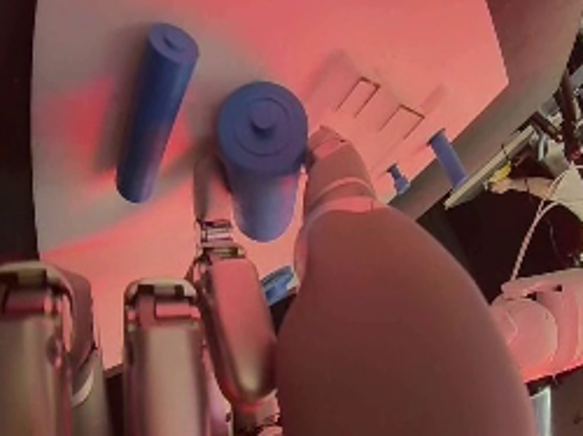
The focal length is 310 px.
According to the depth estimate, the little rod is 3.0 in from the camera.
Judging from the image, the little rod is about 1.9 in long.
